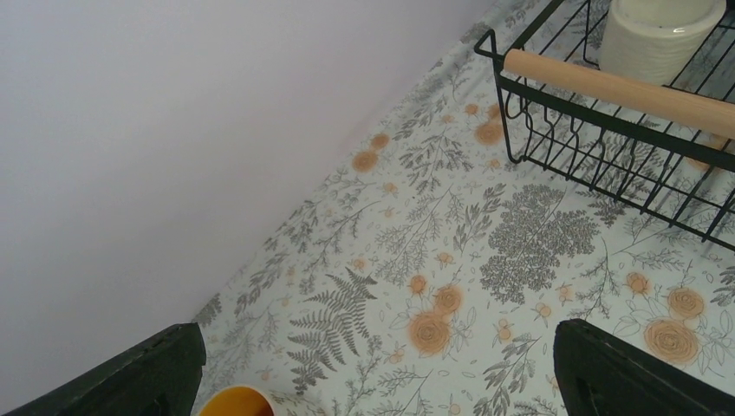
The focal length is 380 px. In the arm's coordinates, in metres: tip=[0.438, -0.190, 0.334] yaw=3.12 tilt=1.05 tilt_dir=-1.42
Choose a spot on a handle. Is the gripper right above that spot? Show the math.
Handle: pixel (698, 112)
Going straight down, the gripper lands: below the image
Gap right in the image ≈ 0.174 m
Gap up in the image ≈ 0.153 m
Image right, in the arm's axes = (cos(yaw), sin(yaw)) = (cos(3.12), sin(3.12)) = (-1.000, 0.022)
Image up, in the arm's axes = (-sin(yaw), cos(yaw)) = (-0.022, -1.000)
Move = gap right × image right + gap up × image up = 0.174 × (-1.000, 0.022) + 0.153 × (-0.022, -1.000) = (-0.177, -0.149) m
New position = tip + move = (0.438, -0.190) + (-0.177, -0.149) = (0.261, -0.339) m
Distance to move = √((-0.177)² + (-0.149)²) = 0.231 m
Lined up (within 0.02 m)? 0.231 ≥ 0.02, so no
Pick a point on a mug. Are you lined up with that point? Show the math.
Mug: pixel (238, 400)
Going straight down, the gripper lands: below the image
Gap right in the image ≈ -0.192 m
Gap up in the image ≈ 0.016 m
Image right, in the arm's axes = (cos(yaw), sin(yaw)) = (cos(3.12), sin(3.12)) = (-1.000, 0.022)
Image up, in the arm's axes = (-sin(yaw), cos(yaw)) = (-0.022, -1.000)
Move = gap right × image right + gap up × image up = -0.192 × (-1.000, 0.022) + 0.016 × (-0.022, -1.000) = (0.192, -0.020) m
New position = tip + move = (0.438, -0.190) + (0.192, -0.020) = (0.630, -0.210) m
Distance to move = √(0.192² + (-0.020)²) = 0.193 m
Lined up (within 0.02 m)? 0.193 ≥ 0.02, so no
